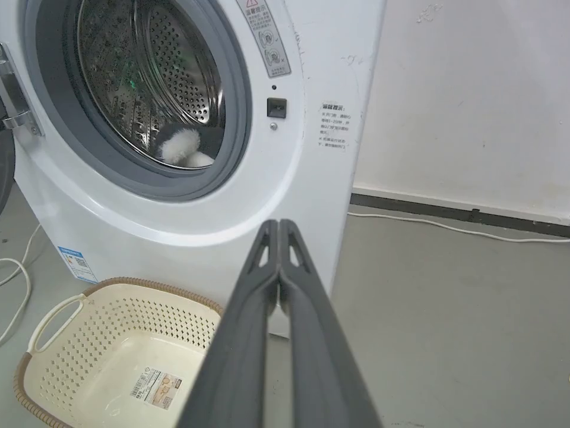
What's the camera's distance to the surface at (x=347, y=245)? A rough figure will do.
=> Roughly 89 centimetres
I need the actual distance from the surface at (x=45, y=251) to the plain white wall at (x=487, y=90), not the on-screen one. A rough figure will do.
=> Roughly 133 centimetres
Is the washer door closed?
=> No, it's open.
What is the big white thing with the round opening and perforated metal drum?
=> It's a front-loading washing machine.
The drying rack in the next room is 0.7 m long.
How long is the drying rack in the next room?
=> 0.7 m
the depth at the plain white wall at (x=487, y=90)? A rough figure will do.
=> Roughly 77 centimetres
I'd like the distance from the camera to the black skirting strip at (x=427, y=208). A rough figure will do.
=> Roughly 96 centimetres
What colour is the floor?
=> Grey
